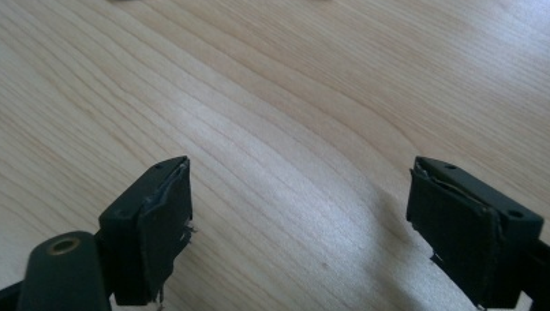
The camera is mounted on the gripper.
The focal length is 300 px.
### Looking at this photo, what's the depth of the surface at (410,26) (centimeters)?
15.2

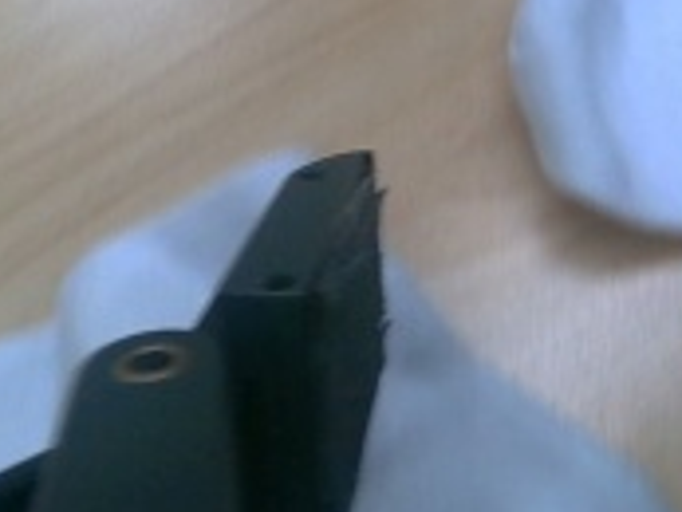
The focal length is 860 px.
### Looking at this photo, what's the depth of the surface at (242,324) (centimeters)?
7.8

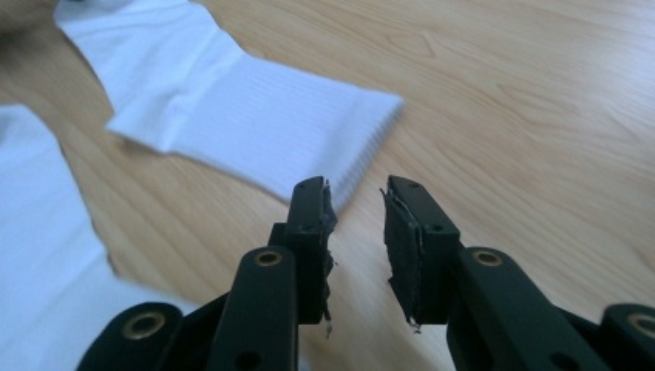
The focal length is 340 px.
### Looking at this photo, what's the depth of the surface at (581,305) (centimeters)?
11.8

